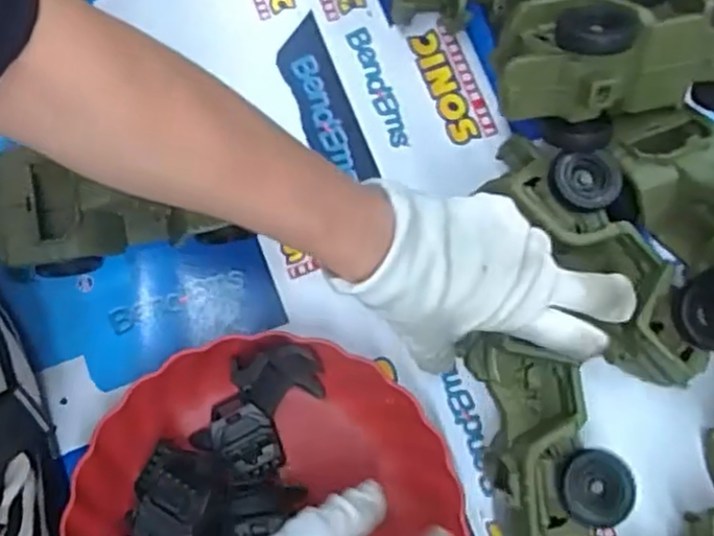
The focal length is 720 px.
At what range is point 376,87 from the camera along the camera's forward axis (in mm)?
550

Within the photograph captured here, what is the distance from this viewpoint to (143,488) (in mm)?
454

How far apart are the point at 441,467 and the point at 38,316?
11.77 inches

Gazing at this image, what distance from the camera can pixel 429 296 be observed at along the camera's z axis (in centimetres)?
39.5

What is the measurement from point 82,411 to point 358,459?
196 millimetres

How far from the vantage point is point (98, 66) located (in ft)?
0.928

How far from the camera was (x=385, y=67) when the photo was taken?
55.3cm

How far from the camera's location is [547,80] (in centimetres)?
45.0

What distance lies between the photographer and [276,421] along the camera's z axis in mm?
504

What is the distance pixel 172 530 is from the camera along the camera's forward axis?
1.417 feet

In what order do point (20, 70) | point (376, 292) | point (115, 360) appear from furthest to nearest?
point (115, 360), point (376, 292), point (20, 70)

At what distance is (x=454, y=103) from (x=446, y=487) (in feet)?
0.912

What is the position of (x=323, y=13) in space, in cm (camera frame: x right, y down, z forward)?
(-2.7, -19.9, 55.2)

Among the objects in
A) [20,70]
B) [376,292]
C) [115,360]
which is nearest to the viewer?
[20,70]

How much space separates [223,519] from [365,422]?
0.372 ft

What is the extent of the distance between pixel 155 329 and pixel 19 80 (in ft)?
0.874

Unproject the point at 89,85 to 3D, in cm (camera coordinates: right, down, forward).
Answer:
(-10.9, -7.5, 28.2)

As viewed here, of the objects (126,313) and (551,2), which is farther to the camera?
(126,313)

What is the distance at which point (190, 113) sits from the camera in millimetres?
315

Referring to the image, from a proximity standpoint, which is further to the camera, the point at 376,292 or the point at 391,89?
the point at 391,89

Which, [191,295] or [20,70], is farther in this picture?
[191,295]

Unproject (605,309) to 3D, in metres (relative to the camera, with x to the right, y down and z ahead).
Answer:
(0.147, 0.024, 0.448)

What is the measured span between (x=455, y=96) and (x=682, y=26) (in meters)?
0.160
